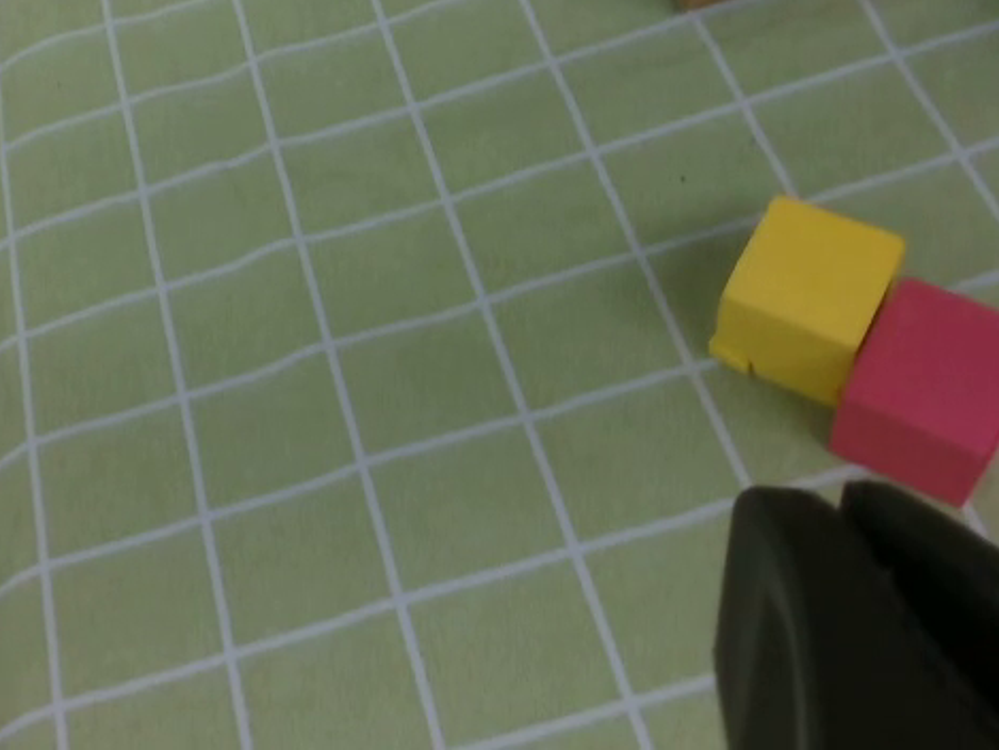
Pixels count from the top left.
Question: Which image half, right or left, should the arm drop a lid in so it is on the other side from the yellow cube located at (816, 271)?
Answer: left

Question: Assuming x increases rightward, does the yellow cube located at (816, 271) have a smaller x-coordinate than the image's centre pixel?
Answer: no

